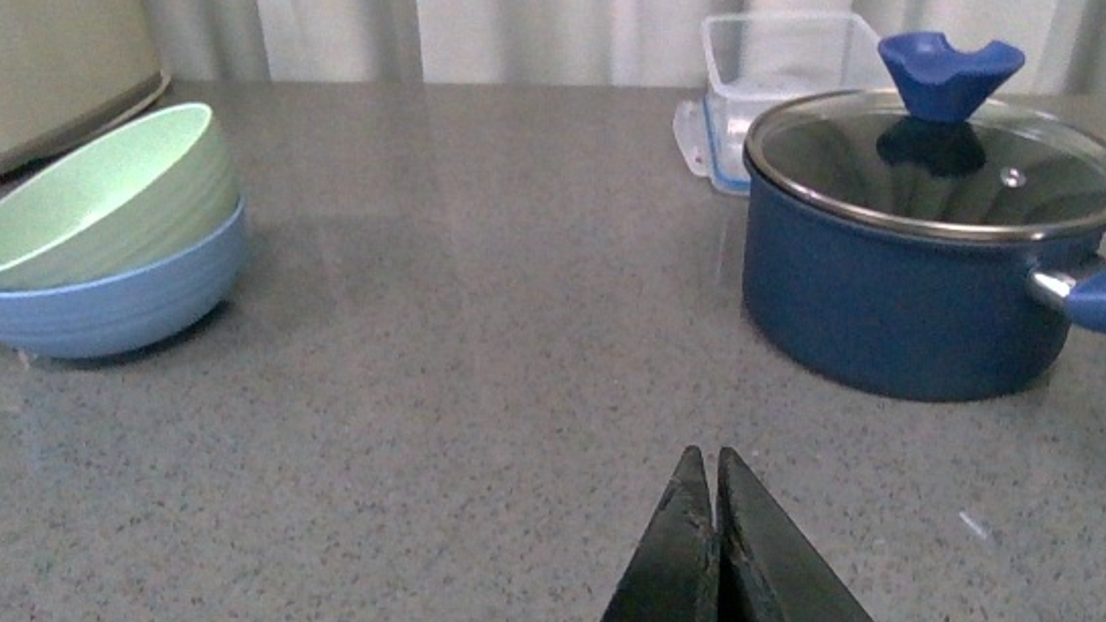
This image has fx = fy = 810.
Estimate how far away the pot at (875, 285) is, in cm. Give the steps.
Physical size ≈ 14.9 cm
Edges: (1006, 47), (1006, 391)
Size in pixels = 391 - 47 = 344 px
Depth = focal length × physical size / size in pixels = 810 × 14.9 / 344 = 35.1 cm
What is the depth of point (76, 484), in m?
0.315
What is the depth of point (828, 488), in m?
0.312
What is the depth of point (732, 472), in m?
0.092
